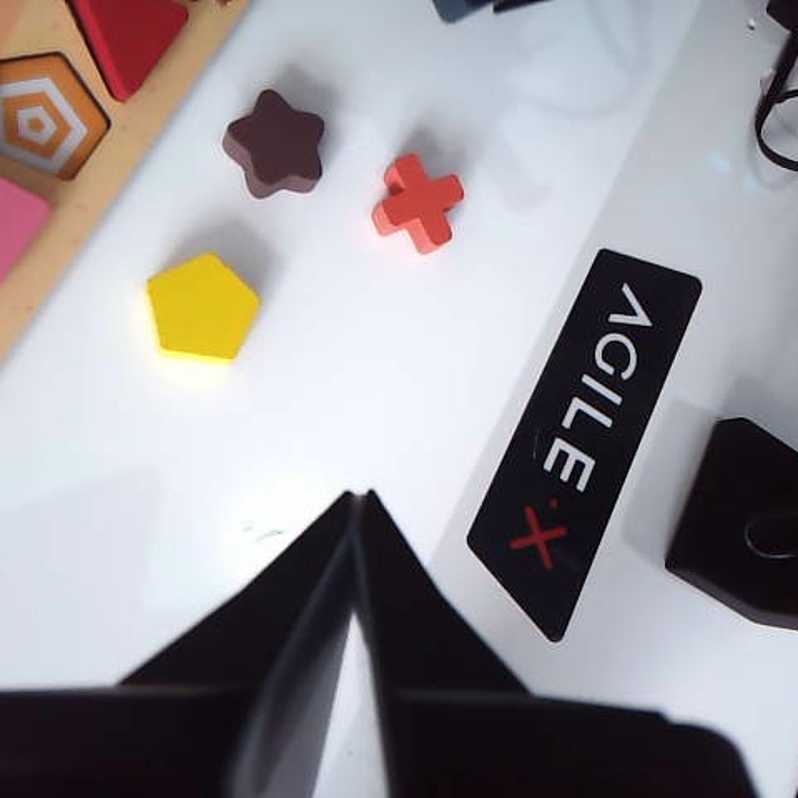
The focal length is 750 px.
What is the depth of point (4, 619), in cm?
23.2
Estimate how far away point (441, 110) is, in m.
0.322
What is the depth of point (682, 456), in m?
0.384
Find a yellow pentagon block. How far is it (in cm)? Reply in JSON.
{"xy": [205, 308], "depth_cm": 26.0}
